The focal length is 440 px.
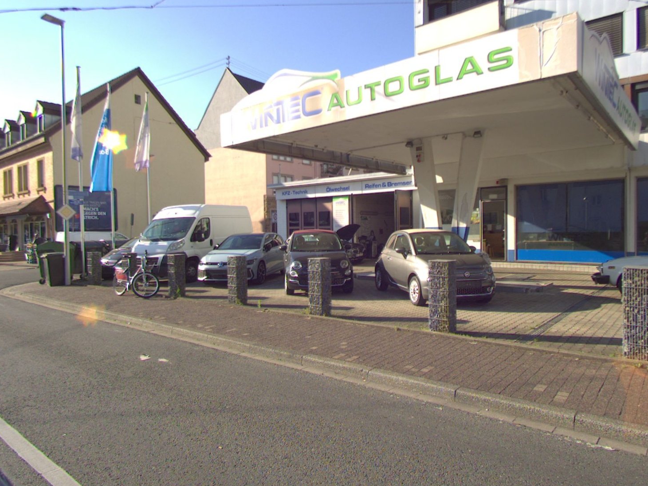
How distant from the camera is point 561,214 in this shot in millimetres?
15477

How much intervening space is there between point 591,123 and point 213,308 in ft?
32.9

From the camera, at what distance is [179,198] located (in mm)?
34235

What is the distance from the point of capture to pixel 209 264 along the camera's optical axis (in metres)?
12.1

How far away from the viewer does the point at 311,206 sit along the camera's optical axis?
78.1 feet

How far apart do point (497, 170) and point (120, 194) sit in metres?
25.0

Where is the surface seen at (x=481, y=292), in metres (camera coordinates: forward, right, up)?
(8.43, 2.98, -0.91)

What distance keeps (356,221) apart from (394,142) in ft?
34.5

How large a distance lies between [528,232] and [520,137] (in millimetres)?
4913

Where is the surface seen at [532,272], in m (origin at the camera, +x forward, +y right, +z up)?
(14.55, 6.83, -0.95)

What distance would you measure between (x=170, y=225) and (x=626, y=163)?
48.6ft

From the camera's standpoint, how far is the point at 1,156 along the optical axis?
32.2 meters

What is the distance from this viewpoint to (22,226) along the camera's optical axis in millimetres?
31562

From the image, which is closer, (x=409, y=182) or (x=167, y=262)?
(x=167, y=262)

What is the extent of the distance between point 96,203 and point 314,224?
51.3 ft

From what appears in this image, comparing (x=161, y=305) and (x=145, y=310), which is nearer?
(x=145, y=310)

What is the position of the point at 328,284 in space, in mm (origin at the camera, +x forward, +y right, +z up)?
(7770, 78, -695)

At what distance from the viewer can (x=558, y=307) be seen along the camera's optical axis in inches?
327

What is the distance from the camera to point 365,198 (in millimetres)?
23800

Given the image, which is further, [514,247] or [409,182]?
[409,182]

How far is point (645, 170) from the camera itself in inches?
546

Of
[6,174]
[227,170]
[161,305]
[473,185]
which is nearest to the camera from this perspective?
[161,305]

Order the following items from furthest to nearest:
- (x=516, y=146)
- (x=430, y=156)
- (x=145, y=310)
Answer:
1. (x=516, y=146)
2. (x=430, y=156)
3. (x=145, y=310)
